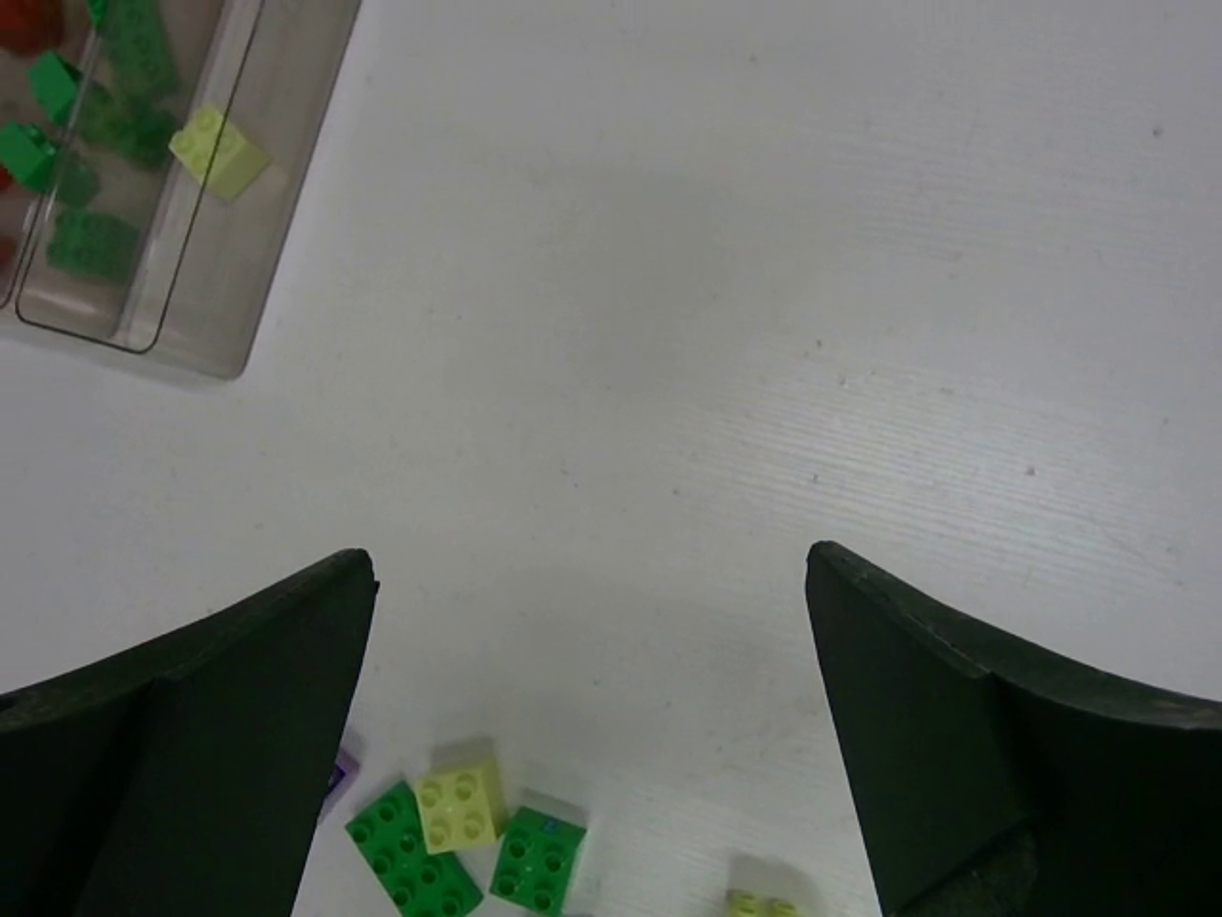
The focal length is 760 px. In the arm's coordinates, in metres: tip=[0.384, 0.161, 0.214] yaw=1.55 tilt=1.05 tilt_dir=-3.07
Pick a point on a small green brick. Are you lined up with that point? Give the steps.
Small green brick: pixel (537, 860)
Where the gripper would land if lowered vertically: (679, 575)
Gap right in the image ≈ -0.061 m
Gap up in the image ≈ -0.116 m
Image right, in the arm's axes = (cos(yaw), sin(yaw)) = (cos(1.55), sin(1.55)) = (0.021, 1.000)
Image up, in the arm's axes = (-sin(yaw), cos(yaw)) = (-1.000, 0.021)
Move = gap right × image right + gap up × image up = -0.061 × (0.021, 1.000) + (-0.116) × (-1.000, 0.021) = (0.115, -0.063) m
New position = tip + move = (0.384, 0.161) + (0.115, -0.063) = (0.499, 0.098) m
Distance to move = √(0.115² + (-0.063)²) = 0.131 m
Lined up (within 0.02 m)? 0.131 ≥ 0.02, so no
